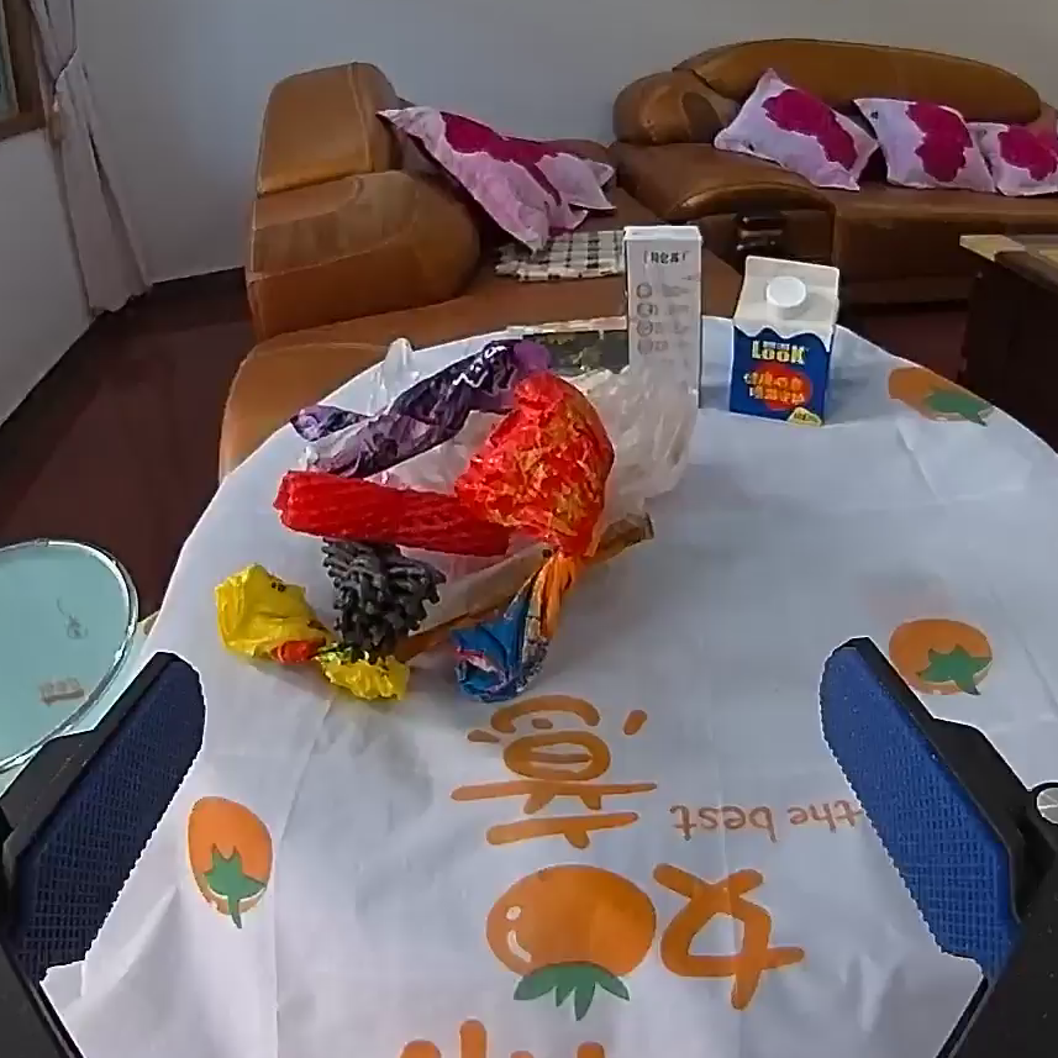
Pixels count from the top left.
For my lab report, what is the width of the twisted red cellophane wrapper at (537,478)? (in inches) 2.2
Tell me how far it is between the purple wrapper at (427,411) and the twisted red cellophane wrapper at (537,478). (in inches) 3.0
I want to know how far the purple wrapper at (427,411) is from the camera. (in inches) 14.5
